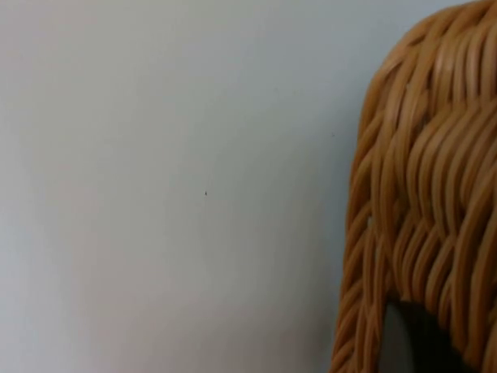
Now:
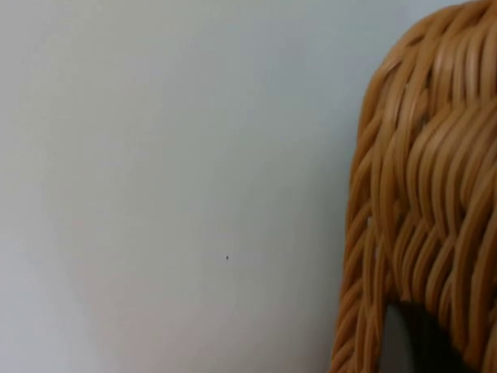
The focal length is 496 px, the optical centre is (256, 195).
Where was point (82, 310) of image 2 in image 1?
[40, 221]
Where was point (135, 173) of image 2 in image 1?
[108, 75]
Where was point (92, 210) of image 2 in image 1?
[56, 111]
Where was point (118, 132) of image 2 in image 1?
[92, 24]
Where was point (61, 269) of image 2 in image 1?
[18, 172]
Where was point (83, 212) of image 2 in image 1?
[46, 112]
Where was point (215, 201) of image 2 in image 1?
[195, 120]
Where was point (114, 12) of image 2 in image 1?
out of view
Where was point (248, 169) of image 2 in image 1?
[233, 89]
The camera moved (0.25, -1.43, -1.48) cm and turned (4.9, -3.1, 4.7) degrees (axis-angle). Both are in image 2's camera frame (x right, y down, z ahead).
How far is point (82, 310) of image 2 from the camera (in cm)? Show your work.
In image 1: (40, 221)
Lens distortion: small
Without the rotation = (40, 221) rotated by (-4.9, 3.1, -4.7) degrees = (74, 279)
Disparity in y = 279 - 310 = -31 px
Pixels from centre = 279 - 195 = 84 px
Depth = (focal length · move down - pixels from centre · move ahead) / disparity = (496 · (-1.43) - 84 · (-1.48)) / (-31) = (-709.28 - (-124.32)) / (-31) = -584.96 / (-31) = 18.9 cm
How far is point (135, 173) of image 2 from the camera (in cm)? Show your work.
In image 1: (108, 75)
Lens distortion: small
Without the rotation = (108, 75) rotated by (-4.9, 3.1, -4.7) degrees = (132, 131)
Disparity in y = 131 - 173 = -42 px
Pixels from centre = 131 - 195 = -64 px
Depth = (focal length · move down - pixels from centre · move ahead) / disparity = (496 · (-1.43) - (-64) · (-1.48)) / (-42) = (-709.28 - 94.72) / (-42) = -804 / (-42) = 19.1 cm
